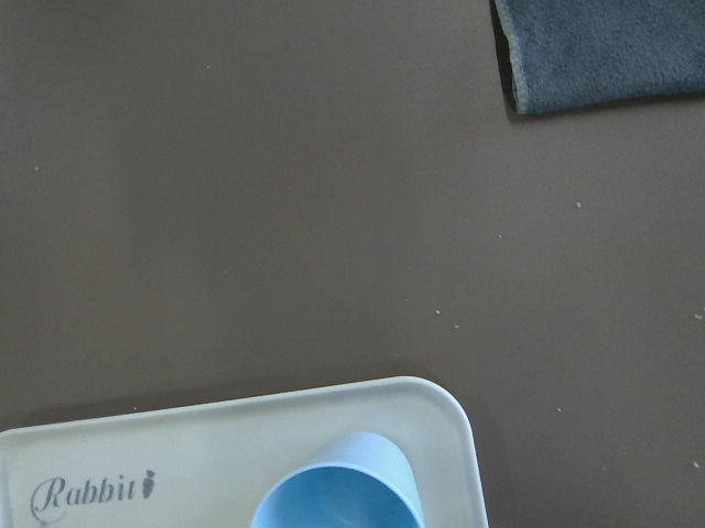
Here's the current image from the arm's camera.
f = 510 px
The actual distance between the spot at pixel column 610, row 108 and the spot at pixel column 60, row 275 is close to 34.3 cm.
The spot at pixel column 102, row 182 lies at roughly 32.1 cm from the camera.
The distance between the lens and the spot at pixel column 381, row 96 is 29.6 cm.
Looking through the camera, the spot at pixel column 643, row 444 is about 26.8 cm away.
